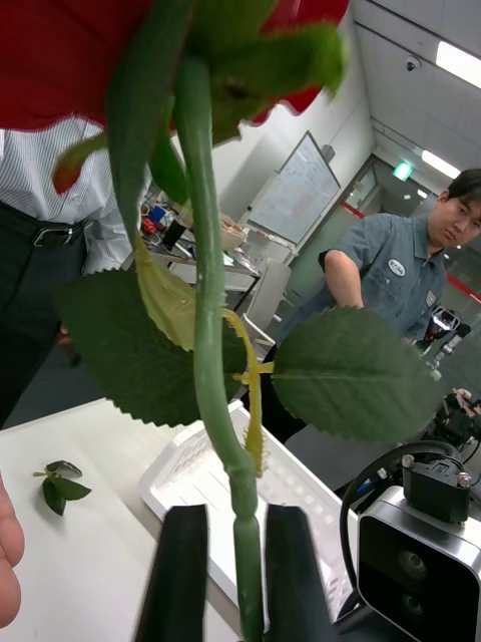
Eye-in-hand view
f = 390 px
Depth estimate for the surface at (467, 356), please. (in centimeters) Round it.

512 cm.

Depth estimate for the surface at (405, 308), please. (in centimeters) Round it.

123 cm.

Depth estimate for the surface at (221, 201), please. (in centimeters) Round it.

351 cm.

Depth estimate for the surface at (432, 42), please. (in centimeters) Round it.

303 cm.

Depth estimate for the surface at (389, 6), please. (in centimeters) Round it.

299 cm.

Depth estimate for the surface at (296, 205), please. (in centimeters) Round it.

426 cm.

